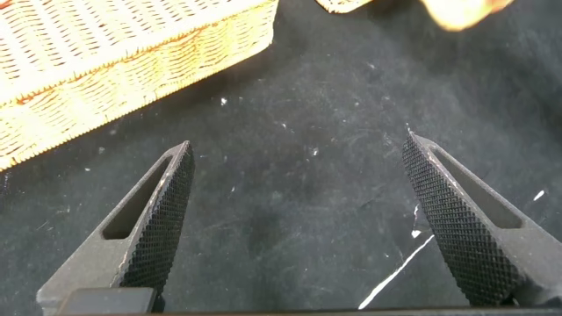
Is the spot at (158, 175) at a shallower depth than the spot at (277, 211)? Answer yes or no.
yes
Between the spot at (503, 265) and the spot at (133, 163), what's closest to the camera?
spot at (503, 265)
what is distance of the spot at (427, 114) to the camera
(Unit: meters)
0.28
The spot at (279, 147) is how far from the camera, in meters?
0.24
From this vantage point, how far off is the spot at (262, 284), in meters?
0.20
dist the spot at (277, 211) to the spot at (133, 163), in meters?
0.12
how far is the spot at (262, 284) from the spot at (158, 175) in real life
(Unit: meters)
0.14
